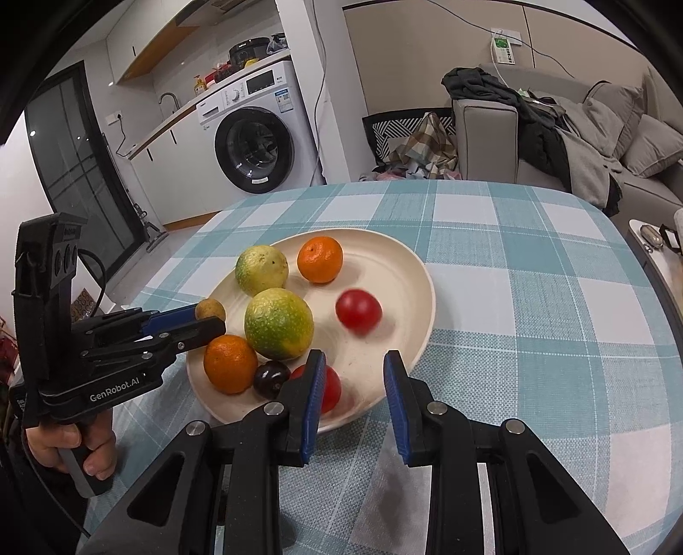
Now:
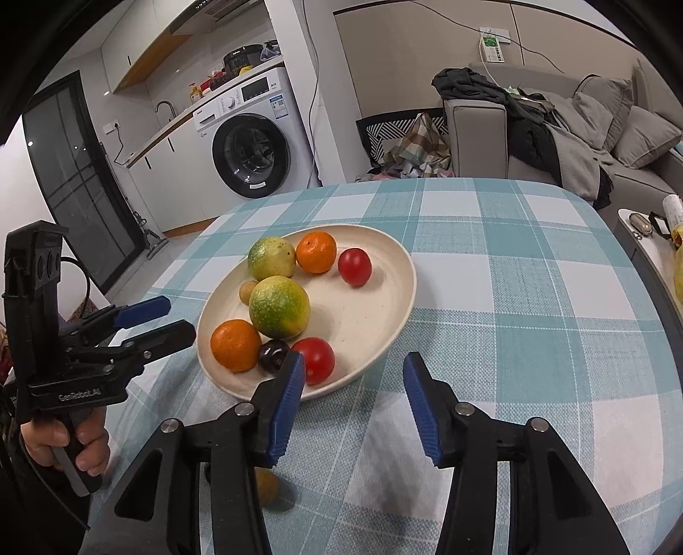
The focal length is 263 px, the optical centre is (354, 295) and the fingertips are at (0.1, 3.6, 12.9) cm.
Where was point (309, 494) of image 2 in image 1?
[311, 532]
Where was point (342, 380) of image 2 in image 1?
[351, 413]
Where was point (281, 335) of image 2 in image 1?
[281, 356]
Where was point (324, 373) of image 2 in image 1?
[330, 402]
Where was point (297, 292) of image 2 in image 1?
[299, 308]
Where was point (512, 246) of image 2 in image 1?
[532, 260]
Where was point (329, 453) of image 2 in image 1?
[333, 490]
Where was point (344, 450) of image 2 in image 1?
[350, 488]
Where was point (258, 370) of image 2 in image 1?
[253, 394]
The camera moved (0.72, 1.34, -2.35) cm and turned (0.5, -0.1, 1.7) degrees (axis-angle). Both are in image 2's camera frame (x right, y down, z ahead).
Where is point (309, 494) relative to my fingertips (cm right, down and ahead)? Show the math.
Match in image 1: (311, 532)
Lens distortion: too large to triangulate
Depth by eye ≈ 12.0 cm
Right of the camera ≈ -2.6 cm
Down from the camera ≈ 11.7 cm
Offset = (right, down, depth) − fingertips = (-2.6, 11.7, 12.0) − (0.1, 3.6, 12.9) = (-2.7, 8.1, -0.9) cm
Would the fingertips close on that exact spot? no
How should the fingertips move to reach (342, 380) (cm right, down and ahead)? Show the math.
Match in image 1: (351, 413)
Lens distortion: too large to triangulate
Depth by eye ≈ 14.3 cm
Right of the camera ≈ -0.6 cm
Down from the camera ≈ 4.8 cm
Offset = (right, down, depth) − fingertips = (-0.6, 4.8, 14.3) − (0.1, 3.6, 12.9) = (-0.7, 1.2, 1.4) cm
Would the fingertips close on that exact spot? maybe
